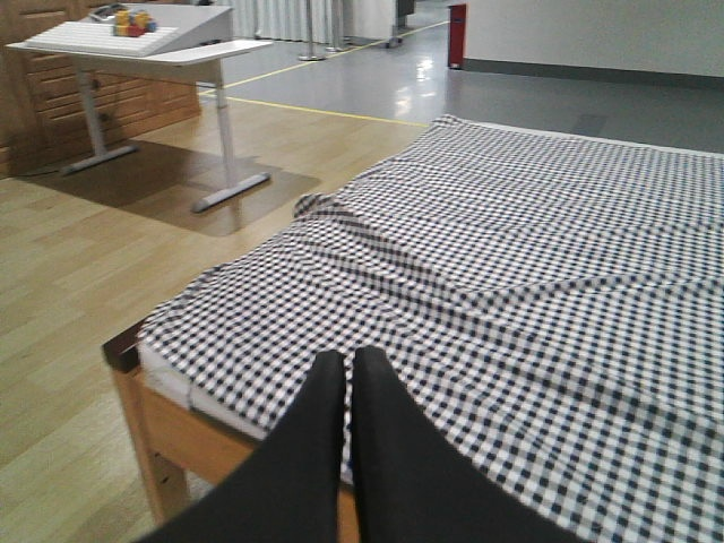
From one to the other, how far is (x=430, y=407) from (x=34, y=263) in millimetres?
1993

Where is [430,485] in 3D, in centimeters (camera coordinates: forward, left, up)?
(7.7, -1.1, -3.2)

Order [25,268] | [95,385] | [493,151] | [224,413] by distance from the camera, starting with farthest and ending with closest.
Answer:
[25,268] → [95,385] → [493,151] → [224,413]

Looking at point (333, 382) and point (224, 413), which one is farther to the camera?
point (224, 413)

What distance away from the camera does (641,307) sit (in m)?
0.847

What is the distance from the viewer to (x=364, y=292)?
0.892 meters

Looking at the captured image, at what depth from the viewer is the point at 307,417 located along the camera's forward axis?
98mm

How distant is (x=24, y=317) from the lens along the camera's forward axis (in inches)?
73.39

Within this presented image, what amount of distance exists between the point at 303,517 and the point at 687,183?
1367 mm

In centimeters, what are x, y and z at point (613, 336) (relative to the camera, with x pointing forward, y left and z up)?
(79.0, -37.2, -12.3)

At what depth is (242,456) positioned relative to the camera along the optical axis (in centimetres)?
76.1

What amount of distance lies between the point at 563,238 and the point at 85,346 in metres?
1.428

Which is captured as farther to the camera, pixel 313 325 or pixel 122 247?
pixel 122 247

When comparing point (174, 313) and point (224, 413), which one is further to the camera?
point (174, 313)

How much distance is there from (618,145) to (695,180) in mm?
266

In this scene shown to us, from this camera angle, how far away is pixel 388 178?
125.3cm

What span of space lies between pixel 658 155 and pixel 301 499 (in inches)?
60.32

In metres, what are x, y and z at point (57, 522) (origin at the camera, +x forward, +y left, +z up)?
(1.188, 0.616, -0.578)

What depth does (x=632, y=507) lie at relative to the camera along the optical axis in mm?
582

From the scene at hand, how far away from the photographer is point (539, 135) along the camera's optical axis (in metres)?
1.541

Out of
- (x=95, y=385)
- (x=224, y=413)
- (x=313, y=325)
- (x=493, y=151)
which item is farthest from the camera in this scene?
(x=95, y=385)

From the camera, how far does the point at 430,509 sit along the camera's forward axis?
7.1 centimetres

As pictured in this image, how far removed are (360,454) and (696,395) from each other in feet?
2.460
